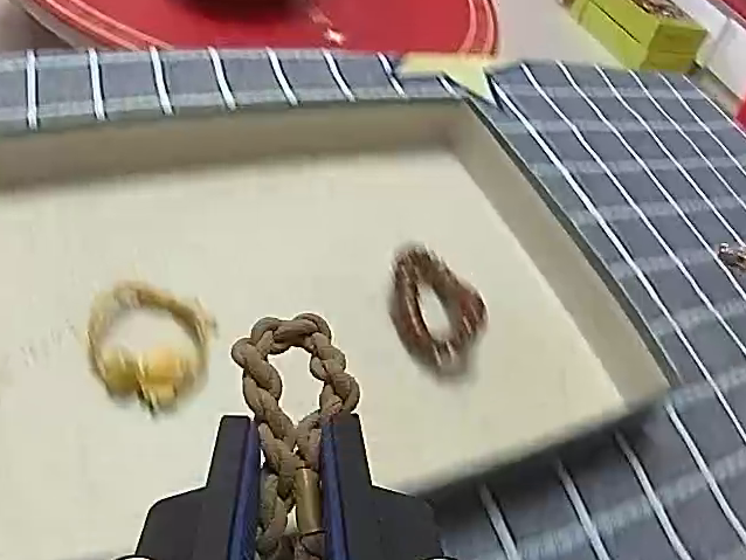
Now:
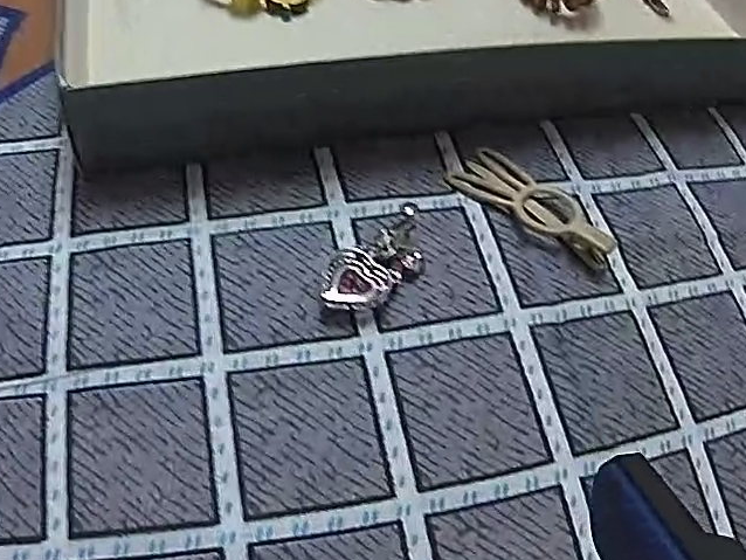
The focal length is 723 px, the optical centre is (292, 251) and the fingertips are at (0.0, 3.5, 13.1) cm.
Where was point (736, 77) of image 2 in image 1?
[588, 434]
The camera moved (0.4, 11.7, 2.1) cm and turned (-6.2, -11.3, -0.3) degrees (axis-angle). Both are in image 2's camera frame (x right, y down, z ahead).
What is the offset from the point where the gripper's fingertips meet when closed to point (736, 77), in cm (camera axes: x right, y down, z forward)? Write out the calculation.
Same point in image 1: (588, 434)
Lens distortion: too large to triangulate
Depth ~ 23.4 cm
Right of the camera ~ 17.0 cm
Down from the camera ~ -6.7 cm
From the fingertips = (right, down, depth) - fingertips = (17.0, -6.7, 23.4) - (0.0, 3.5, 13.1) = (17.0, -10.2, 10.3) cm
Between the fingers? no
